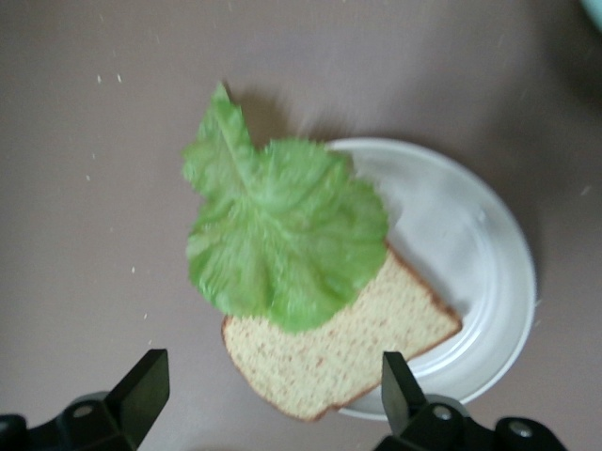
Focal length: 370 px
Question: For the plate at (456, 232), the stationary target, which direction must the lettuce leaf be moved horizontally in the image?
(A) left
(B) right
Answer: (B) right

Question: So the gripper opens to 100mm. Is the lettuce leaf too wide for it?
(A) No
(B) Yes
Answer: (B) Yes

